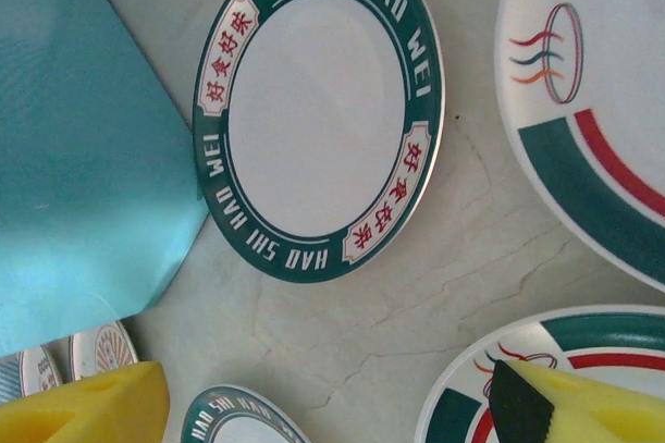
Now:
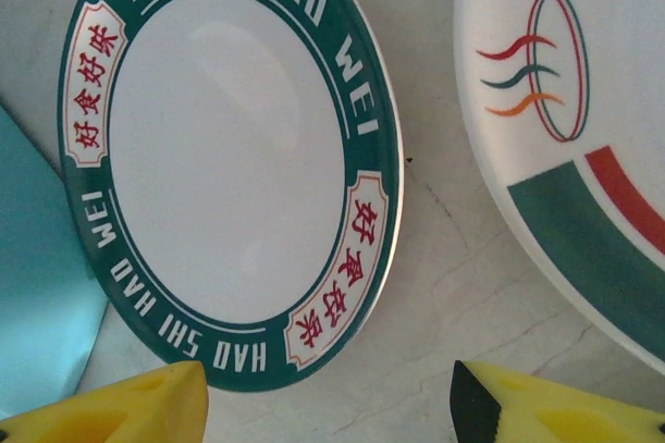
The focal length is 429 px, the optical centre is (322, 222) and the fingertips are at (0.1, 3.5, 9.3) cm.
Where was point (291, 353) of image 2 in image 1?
[346, 254]
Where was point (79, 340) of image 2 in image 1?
[178, 246]
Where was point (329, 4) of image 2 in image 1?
[408, 7]
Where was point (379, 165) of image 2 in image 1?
[427, 116]
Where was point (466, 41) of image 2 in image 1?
[502, 33]
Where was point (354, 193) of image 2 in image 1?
[408, 138]
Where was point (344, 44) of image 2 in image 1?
[415, 33]
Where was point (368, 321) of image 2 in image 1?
[407, 228]
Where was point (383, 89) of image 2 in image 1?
[436, 64]
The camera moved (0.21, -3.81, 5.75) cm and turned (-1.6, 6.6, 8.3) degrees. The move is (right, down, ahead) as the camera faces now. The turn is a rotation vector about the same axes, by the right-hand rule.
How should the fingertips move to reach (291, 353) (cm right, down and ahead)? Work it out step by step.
Match in image 1: (346, 254)
Lens distortion: small
With the camera's turn undone = (346, 254) rotated by (1.6, -6.6, -8.3) degrees = (300, 242)
Disparity in y = 242 - 353 = -111 px
Pixels from centre = 242 - 222 = 20 px
Depth = (focal length * move down - pixels from centre * move ahead) / disparity = (429 * (-3.81) - 20 * 5.75) / (-111) = (-1634.49 - 115) / (-111) = -1749.49 / (-111) = 15.8 cm
Right of the camera = (x - centre x) * depth / focal length = (291 - 322) * 15.8 / 429 = -1.1 cm
Down from the camera = (y - centre y) * depth / focal length = (353 - 222) * 15.8 / 429 = 4.8 cm
From the fingertips = (right, down, depth) - fingertips = (-1.1, 4.8, 15.8) - (0.1, 3.5, 9.3) = (-1.2, 1.3, 6.5) cm
Between the fingers? no
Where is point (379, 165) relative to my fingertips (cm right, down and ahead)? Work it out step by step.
Match in image 1: (427, 116)
Lens distortion: small
With the camera's turn undone = (427, 116) rotated by (1.6, -6.6, -8.3) degrees = (360, 95)
Disparity in y = 95 - 165 = -70 px
Pixels from centre = 95 - 222 = -127 px
Depth = (focal length * move down - pixels from centre * move ahead) / disparity = (429 * (-3.81) - (-127) * 5.75) / (-70) = (-1634.49 - (-730.25)) / (-70) = -904.24 / (-70) = 12.9 cm
Right of the camera = (x - centre x) * depth / focal length = (379 - 322) * 12.9 / 429 = 1.7 cm
Down from the camera = (y - centre y) * depth / focal length = (165 - 222) * 12.9 / 429 = -1.7 cm
From the fingertips = (right, down, depth) - fingertips = (1.7, -1.7, 12.9) - (0.1, 3.5, 9.3) = (1.6, -5.2, 3.6) cm
Between the fingers? no
